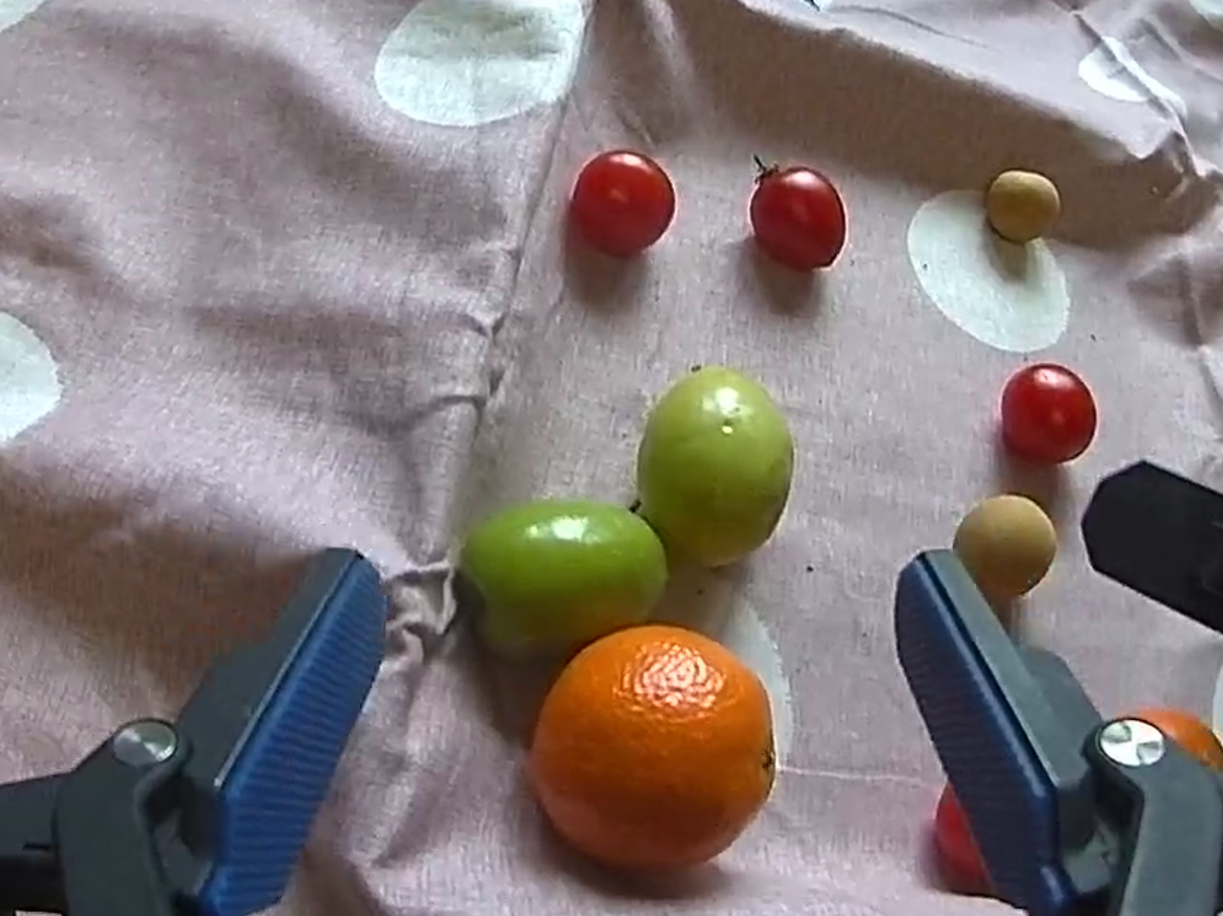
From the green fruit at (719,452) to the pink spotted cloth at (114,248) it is 0.160 m.
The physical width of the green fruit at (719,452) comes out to 0.032 m.
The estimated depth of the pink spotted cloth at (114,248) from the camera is 0.198 m.
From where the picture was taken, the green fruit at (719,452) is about 0.182 m away.
